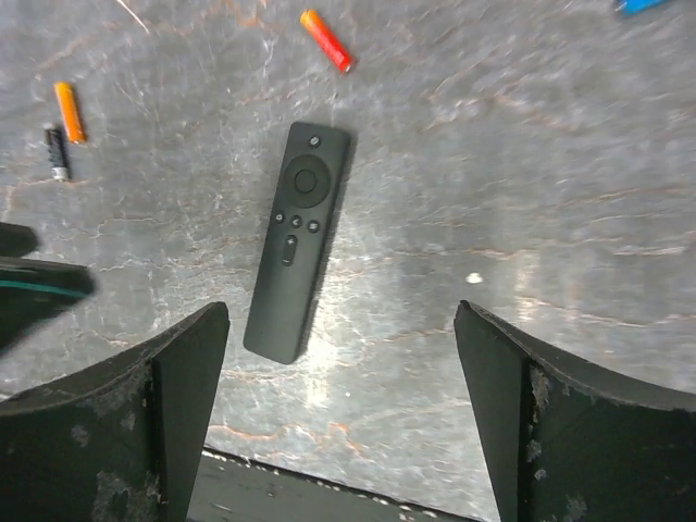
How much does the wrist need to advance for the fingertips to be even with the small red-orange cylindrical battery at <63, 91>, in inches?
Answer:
Roughly 8.3 inches
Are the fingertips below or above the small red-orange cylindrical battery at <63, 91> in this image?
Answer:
Below
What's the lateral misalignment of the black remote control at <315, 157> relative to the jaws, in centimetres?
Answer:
1.4 centimetres to the left
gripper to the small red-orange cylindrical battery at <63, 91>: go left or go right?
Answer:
Left
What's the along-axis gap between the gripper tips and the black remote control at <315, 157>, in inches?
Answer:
Roughly 5.1 inches
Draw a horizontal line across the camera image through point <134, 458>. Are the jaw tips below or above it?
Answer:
Above
